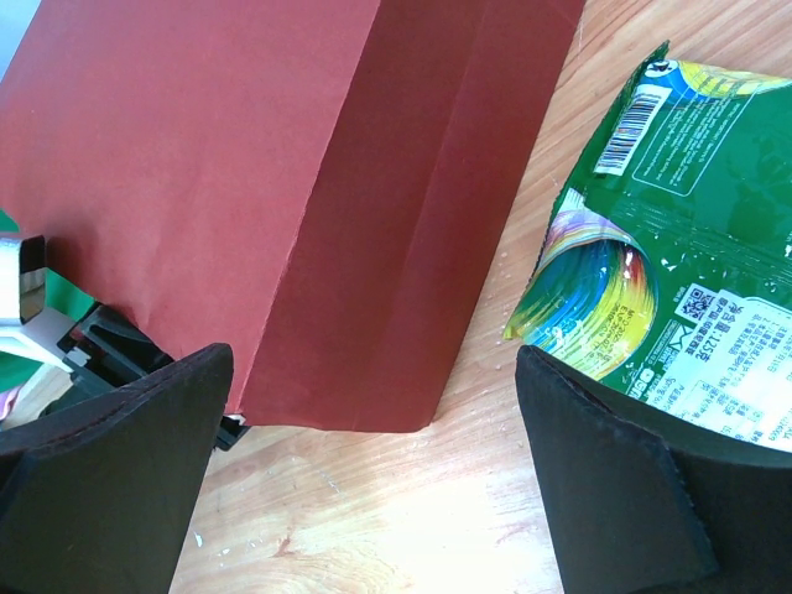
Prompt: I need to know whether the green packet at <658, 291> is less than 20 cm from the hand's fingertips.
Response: yes

